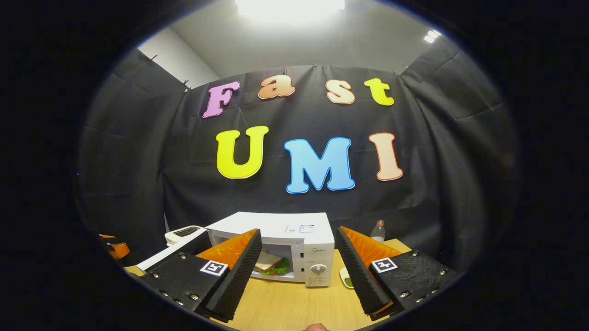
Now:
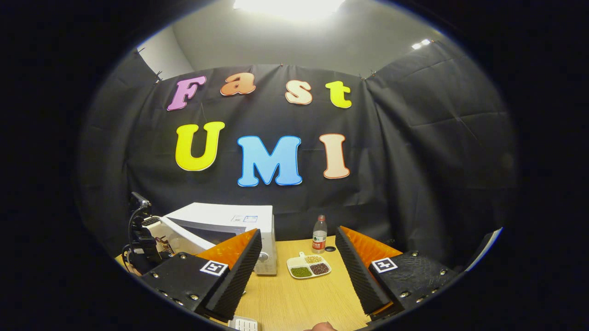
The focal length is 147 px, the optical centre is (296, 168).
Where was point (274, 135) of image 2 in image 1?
[323, 138]
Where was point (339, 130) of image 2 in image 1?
[387, 128]
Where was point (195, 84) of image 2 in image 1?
[229, 90]
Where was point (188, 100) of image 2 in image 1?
[225, 106]
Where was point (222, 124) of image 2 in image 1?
[265, 128]
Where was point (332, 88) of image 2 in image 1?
[371, 85]
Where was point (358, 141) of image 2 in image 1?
[407, 139]
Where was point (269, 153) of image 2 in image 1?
[319, 157]
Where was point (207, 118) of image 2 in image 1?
[248, 123]
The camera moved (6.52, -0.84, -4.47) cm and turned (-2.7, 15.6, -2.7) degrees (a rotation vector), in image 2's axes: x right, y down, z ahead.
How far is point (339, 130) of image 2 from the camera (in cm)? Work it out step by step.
In image 1: (387, 128)
Lens distortion: too large to triangulate
Depth by eye ~ 84.8 cm
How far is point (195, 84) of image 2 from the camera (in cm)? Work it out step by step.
In image 1: (229, 90)
Lens distortion: too large to triangulate
Depth by eye ~ 67.5 cm
